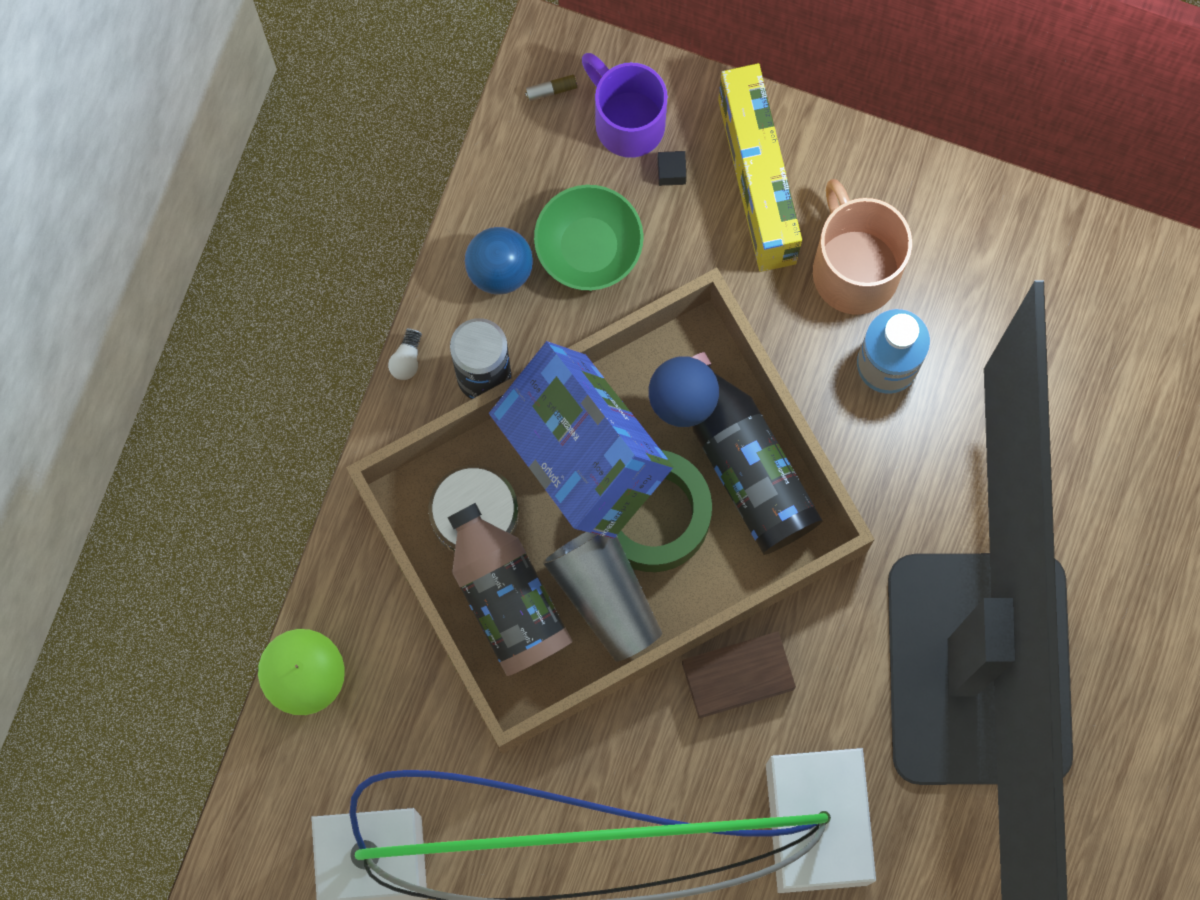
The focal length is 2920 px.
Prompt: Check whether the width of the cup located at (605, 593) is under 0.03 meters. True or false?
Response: false

